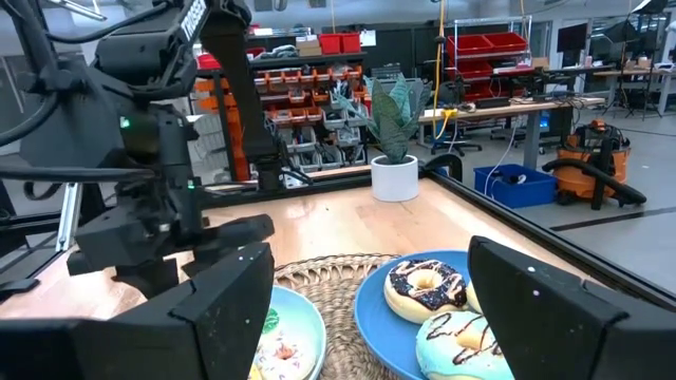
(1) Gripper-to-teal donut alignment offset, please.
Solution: 6.8 cm right, then 14.3 cm down
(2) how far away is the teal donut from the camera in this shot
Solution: 24.3 cm
